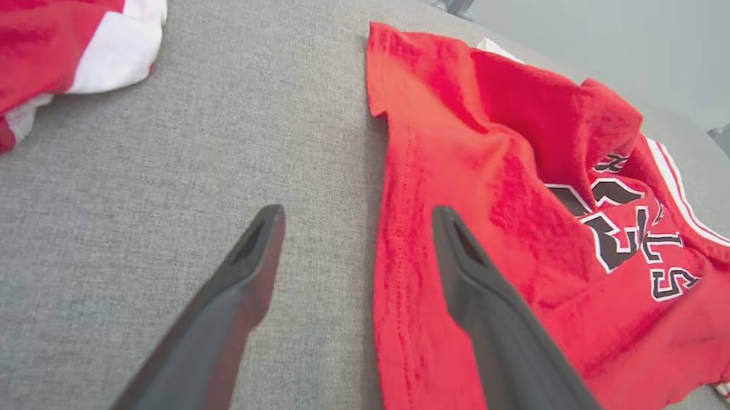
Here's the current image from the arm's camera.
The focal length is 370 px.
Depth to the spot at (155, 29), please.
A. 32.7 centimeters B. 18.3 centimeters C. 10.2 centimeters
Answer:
B
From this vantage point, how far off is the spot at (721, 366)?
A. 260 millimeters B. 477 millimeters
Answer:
A
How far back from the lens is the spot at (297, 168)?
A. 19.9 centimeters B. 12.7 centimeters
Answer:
A
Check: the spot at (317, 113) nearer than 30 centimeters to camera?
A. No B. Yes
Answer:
B
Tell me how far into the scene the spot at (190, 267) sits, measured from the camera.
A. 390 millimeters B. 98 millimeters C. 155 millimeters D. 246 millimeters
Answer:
C
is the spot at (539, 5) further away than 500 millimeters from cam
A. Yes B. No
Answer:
A
